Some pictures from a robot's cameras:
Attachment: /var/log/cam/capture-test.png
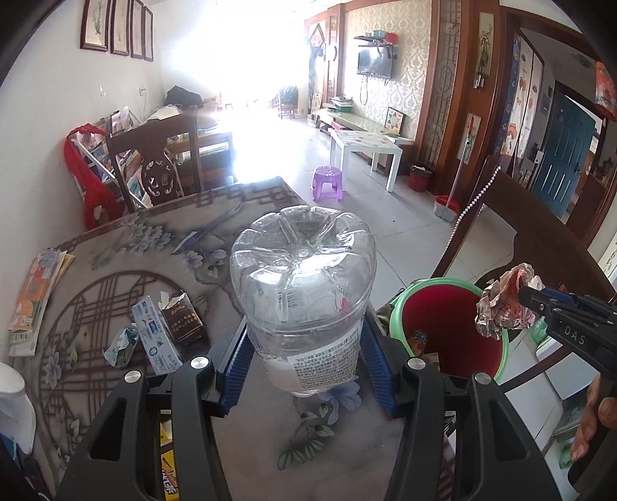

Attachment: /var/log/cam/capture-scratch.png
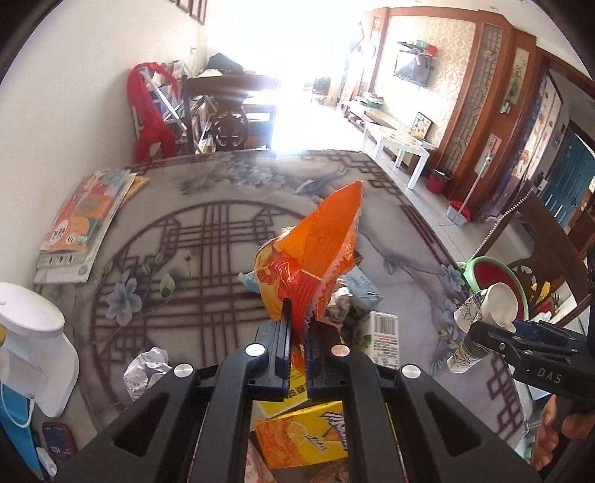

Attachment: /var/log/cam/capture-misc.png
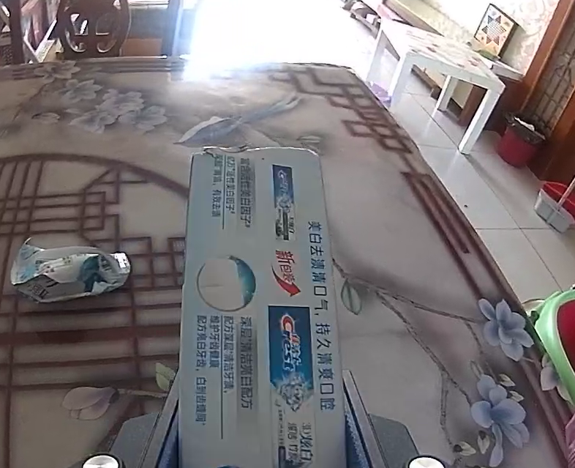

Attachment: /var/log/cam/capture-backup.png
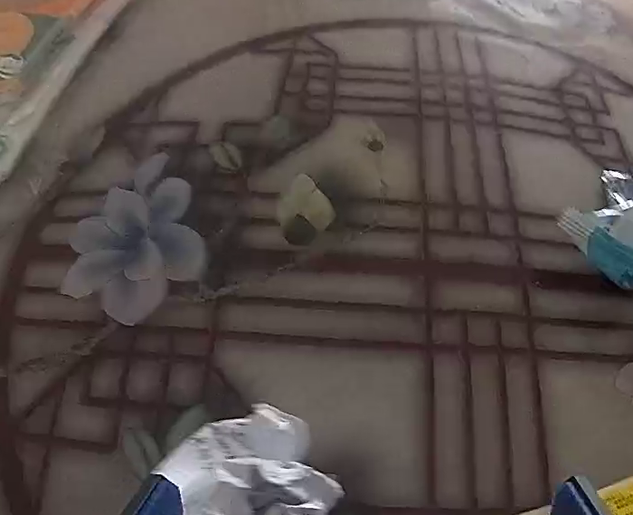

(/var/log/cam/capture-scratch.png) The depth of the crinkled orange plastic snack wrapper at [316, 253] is 11.0 cm.
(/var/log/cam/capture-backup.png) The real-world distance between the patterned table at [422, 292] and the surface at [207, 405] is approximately 9.8 cm.
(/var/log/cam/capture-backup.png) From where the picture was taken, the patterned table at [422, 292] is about 22.7 cm away.
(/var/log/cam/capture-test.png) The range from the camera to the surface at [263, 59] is 329.1 cm.
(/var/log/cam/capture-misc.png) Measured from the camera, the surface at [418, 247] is 41.4 cm away.
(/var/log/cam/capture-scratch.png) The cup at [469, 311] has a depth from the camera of 17.7 cm.
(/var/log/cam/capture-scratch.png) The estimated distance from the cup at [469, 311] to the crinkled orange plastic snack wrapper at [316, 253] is 18.7 cm.
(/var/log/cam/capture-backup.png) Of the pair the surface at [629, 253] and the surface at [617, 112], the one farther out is the surface at [617, 112].
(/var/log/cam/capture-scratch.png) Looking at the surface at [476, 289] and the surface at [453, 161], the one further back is the surface at [453, 161].
